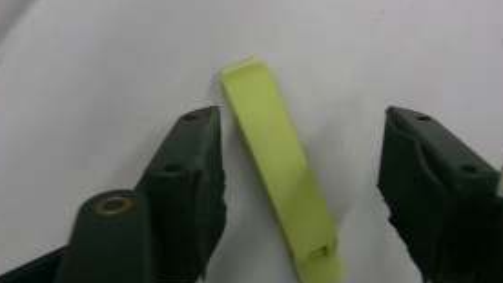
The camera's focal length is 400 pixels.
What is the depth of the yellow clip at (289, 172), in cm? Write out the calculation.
True span: about 1.3 cm
Endpoints: (263, 183), (307, 166)
Span in pixels = sqrt((307 - 263)^2 + (183 - 166)^2) = 47 px
Depth = focal length * true span / span in pixels = 400 * 1.3 / 47 = 11.1 cm
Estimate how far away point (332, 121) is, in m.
0.122
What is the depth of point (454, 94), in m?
0.130
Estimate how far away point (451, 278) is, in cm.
7.9
